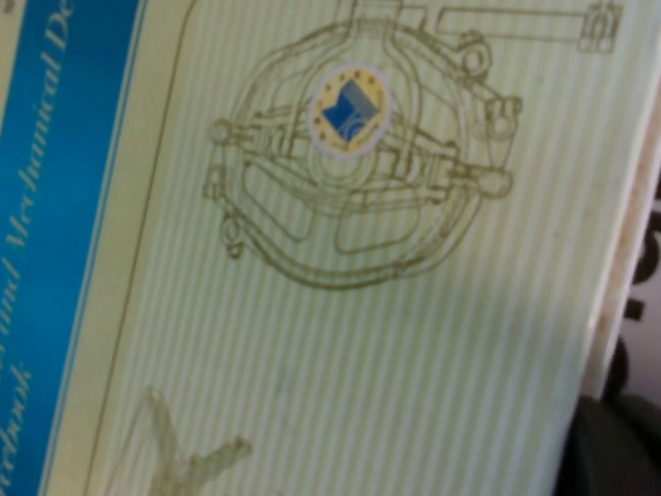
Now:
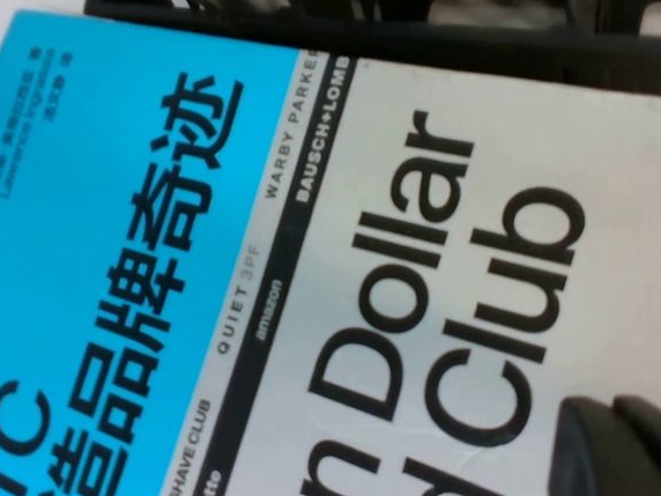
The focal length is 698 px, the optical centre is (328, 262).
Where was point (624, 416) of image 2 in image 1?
on the gripper
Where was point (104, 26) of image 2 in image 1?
out of view
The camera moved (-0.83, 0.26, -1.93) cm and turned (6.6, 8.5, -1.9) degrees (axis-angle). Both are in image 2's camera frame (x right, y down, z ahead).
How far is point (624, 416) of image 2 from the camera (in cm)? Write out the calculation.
In image 1: it moves with the camera, so can't triangulate
Depth by eye ≈ 10.6 cm
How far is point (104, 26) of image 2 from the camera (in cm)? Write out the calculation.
In image 1: out of view, so can't triangulate
Depth by eye ≈ 21.8 cm
